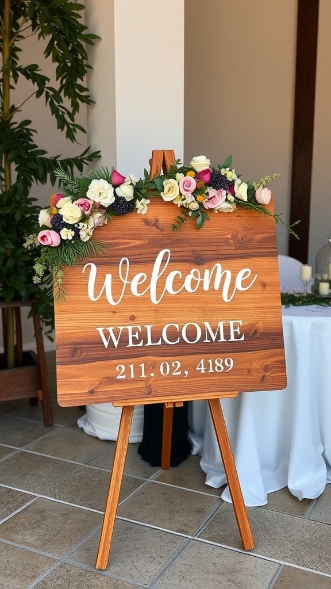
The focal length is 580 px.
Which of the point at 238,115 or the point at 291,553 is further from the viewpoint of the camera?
the point at 238,115

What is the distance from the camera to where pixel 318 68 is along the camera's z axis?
14.8 ft

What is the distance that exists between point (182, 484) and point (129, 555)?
50 cm

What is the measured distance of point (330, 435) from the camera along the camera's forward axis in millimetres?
2291

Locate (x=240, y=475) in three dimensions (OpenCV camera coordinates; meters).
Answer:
(0.28, 0.68, 2.21)

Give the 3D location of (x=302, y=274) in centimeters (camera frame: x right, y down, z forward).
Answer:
(61, -9, 260)

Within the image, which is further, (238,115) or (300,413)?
(238,115)

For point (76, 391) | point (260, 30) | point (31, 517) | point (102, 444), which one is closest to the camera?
point (76, 391)

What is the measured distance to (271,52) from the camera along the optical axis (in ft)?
14.9

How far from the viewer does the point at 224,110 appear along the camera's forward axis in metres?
4.62

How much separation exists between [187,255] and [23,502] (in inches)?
46.0

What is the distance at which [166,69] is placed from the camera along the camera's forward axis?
259 cm

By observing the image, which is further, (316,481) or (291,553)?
(316,481)

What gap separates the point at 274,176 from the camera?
1.74 meters

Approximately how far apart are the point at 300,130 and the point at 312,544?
3435mm

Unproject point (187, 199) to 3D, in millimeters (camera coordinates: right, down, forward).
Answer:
(66, -281, 1740)

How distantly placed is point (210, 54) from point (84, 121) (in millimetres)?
1159

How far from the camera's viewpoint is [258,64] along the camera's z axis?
15.0ft

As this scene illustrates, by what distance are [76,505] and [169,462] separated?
1.51 ft

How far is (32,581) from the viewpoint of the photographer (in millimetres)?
1753

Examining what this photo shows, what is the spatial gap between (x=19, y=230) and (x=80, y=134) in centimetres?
176

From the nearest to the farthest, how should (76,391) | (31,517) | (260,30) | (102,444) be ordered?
(76,391), (31,517), (102,444), (260,30)

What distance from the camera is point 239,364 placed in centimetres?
183
